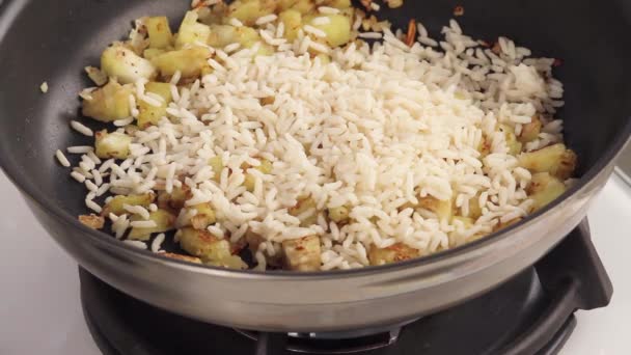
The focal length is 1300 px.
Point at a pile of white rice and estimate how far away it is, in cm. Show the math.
Position in the image: (344, 139)
Edges: (74, 172), (559, 123)
Apparent span = √((559 - 74)² + (172 - 123)²) = 487 px
True span ≈ 17.9 cm
Distance = focal length · true span / apparent span = 1300 · 17.9 / 487 = 47.8 cm
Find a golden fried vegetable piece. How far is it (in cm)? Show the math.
Position in the image: (209, 248)
Edges: (179, 233), (246, 267)
Apparent span = √((246 - 179)² + (267 - 233)²) = 75 px
True span ≈ 2.6 cm
Distance = focal length · true span / apparent span = 1300 · 2.6 / 75 = 45.1 cm
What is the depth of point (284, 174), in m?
0.462
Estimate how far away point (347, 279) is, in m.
0.366
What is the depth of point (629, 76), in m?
0.465
